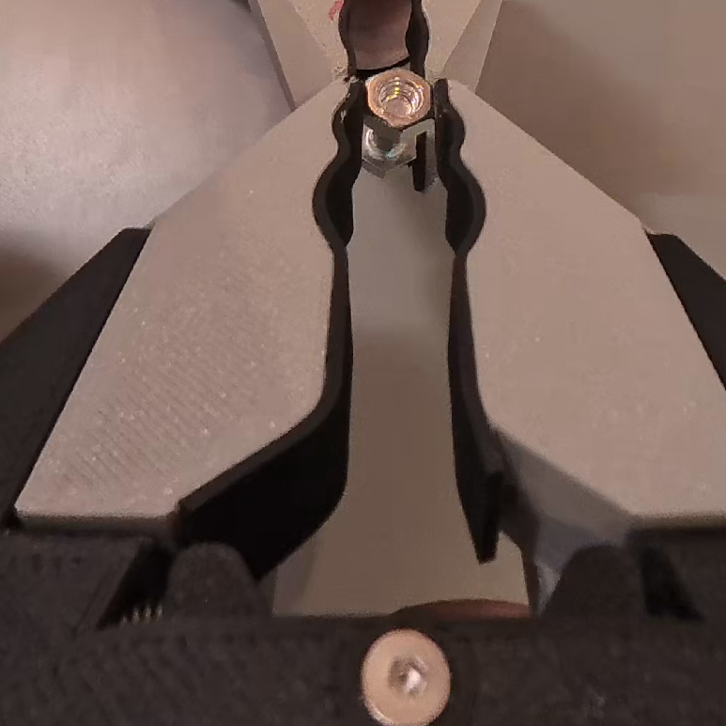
Prompt: I want to know how far pixel 583,517 is from the camera. (Unit: cm)
Response: Approx. 7.0 cm

Prompt: Okay, pixel 78,176 versus pixel 305,142: which one's closer to the camera?
Response: Pixel 305,142

Prompt: I want to know how far pixel 305,142 is from pixel 324,142. (Unit: cm)
Response: Approx. 0.3 cm

